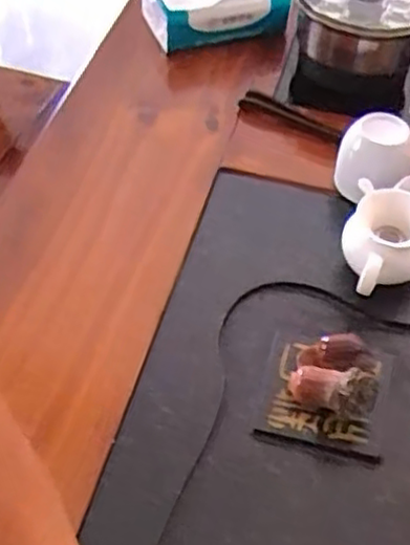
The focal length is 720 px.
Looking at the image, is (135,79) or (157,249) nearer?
(157,249)

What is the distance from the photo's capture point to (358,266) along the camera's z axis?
2.142 ft

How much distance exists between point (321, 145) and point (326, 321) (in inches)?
9.41

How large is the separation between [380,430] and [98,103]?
48.2 cm

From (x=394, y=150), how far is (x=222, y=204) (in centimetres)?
17.6

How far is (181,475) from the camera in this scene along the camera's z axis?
53.6 centimetres

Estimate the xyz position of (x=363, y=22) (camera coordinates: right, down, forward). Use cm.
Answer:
(17.8, -27.8, 82.7)

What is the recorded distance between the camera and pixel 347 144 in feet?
2.379

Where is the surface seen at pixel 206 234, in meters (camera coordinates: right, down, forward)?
(0.002, -0.036, 0.703)

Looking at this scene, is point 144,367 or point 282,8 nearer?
point 144,367

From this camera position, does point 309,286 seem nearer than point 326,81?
Yes

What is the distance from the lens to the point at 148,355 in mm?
609

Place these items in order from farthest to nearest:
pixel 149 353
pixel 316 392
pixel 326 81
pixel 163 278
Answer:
pixel 326 81
pixel 163 278
pixel 149 353
pixel 316 392

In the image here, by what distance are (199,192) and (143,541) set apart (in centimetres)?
37.2

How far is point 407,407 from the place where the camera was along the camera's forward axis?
586mm

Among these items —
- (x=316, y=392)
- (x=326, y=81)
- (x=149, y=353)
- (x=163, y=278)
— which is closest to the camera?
(x=316, y=392)

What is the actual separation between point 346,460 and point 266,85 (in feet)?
1.614

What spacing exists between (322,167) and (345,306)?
208 mm

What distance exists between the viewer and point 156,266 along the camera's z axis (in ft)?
2.249

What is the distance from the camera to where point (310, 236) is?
70.4 cm

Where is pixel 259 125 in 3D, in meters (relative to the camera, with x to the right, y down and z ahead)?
(0.062, -0.162, 0.821)

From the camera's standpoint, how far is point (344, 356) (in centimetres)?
58.0

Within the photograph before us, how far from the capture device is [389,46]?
2.563 ft
